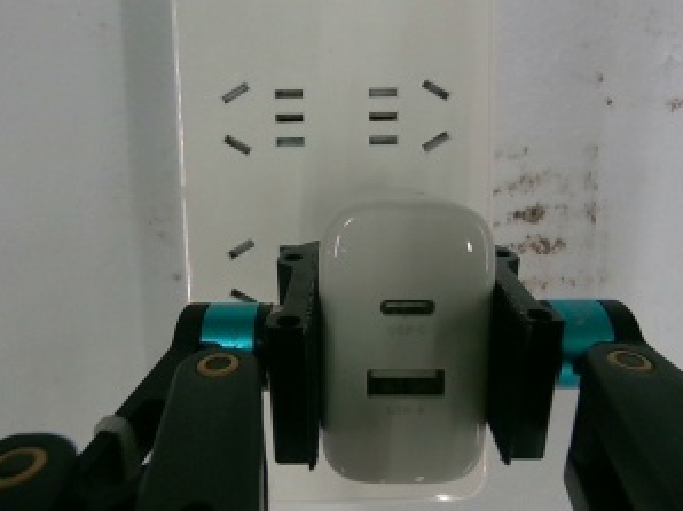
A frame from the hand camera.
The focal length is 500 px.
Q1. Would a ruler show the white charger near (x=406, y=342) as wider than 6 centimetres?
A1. No

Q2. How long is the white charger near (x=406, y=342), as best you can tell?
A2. 5.1 centimetres

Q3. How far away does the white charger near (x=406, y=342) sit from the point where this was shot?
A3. 8.7 centimetres

